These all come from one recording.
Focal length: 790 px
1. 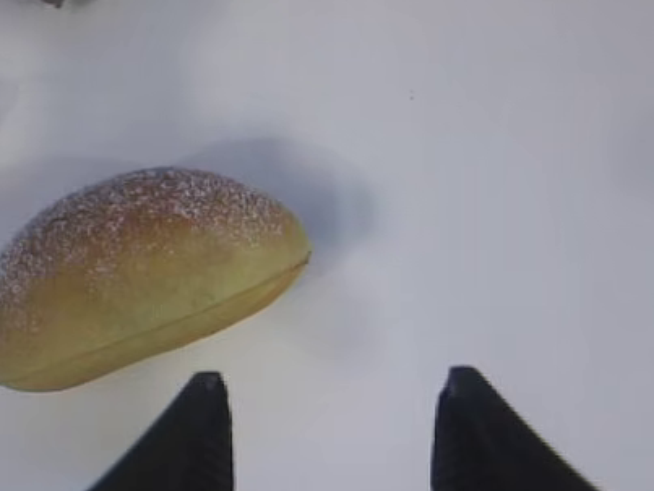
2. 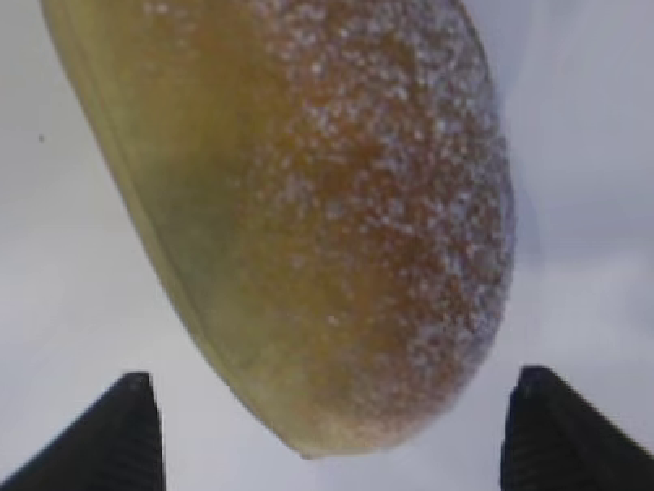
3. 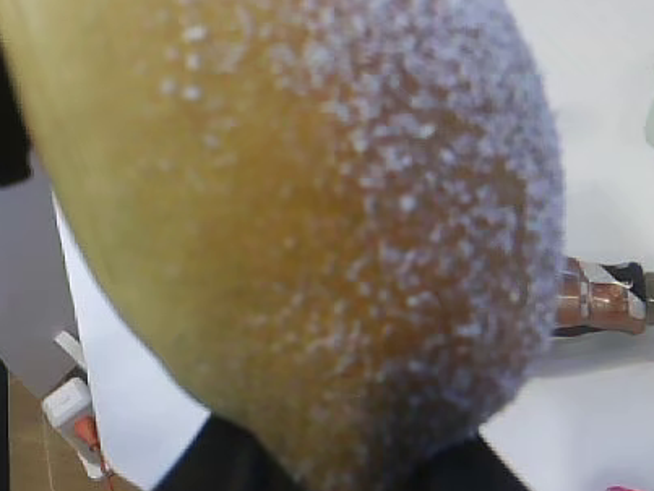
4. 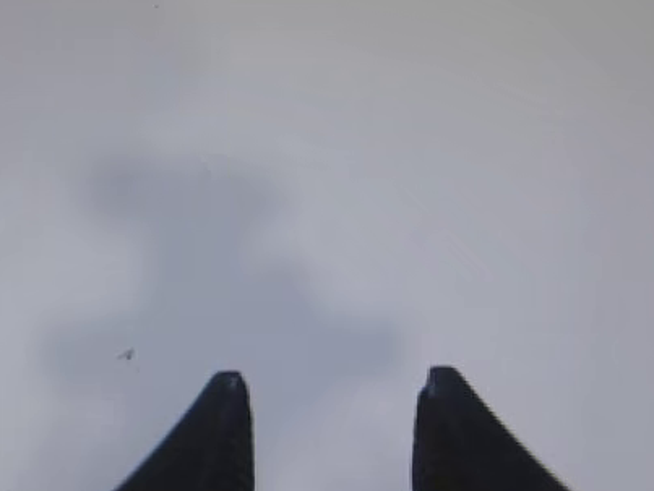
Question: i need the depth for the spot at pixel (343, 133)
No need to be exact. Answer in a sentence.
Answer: The camera sees the spot at pixel (343, 133) at a depth of 18 inches.

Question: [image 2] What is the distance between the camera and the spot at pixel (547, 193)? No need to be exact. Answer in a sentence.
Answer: The scene depth at the spot at pixel (547, 193) is 7 inches.

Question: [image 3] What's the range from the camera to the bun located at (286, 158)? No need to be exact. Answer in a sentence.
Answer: The distance from the camera to the bun located at (286, 158) is 3 inches.

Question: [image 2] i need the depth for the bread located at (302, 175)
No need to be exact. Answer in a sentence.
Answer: In camera coordinates, the bread located at (302, 175) has a depth of 4 inches.

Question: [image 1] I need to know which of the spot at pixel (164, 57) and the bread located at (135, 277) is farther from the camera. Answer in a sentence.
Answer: Of the spot at pixel (164, 57) and the bread located at (135, 277), the more remote from the camera is the spot at pixel (164, 57).

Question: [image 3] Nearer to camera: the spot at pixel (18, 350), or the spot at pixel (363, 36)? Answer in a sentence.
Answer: Of the spot at pixel (18, 350) and the spot at pixel (363, 36), nearest the camera position is the spot at pixel (363, 36).

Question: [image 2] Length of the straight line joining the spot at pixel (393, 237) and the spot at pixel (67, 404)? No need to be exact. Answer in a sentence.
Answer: A straight line from the spot at pixel (393, 237) to the spot at pixel (67, 404) would be 5 inches long.

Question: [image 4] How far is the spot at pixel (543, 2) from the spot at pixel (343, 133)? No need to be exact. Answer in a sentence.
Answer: Between the spot at pixel (543, 2) and the spot at pixel (343, 133), the distance is 6 inches.

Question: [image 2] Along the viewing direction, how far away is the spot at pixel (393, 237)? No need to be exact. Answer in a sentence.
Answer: The scene depth at the spot at pixel (393, 237) is 4 inches.

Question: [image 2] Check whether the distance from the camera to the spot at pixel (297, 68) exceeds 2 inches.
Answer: yes

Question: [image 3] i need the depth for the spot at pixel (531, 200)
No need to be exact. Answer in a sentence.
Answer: The depth of the spot at pixel (531, 200) is 4 inches.

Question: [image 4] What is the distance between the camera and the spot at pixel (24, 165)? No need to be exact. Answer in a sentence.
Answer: The z-distance from the camera to the spot at pixel (24, 165) is 17 inches.

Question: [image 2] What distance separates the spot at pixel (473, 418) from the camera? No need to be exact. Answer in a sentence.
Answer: The distance between the lens and the spot at pixel (473, 418) is 8 inches.

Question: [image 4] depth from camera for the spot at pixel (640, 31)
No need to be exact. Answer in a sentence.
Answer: The range from the camera to the spot at pixel (640, 31) is 19 inches.

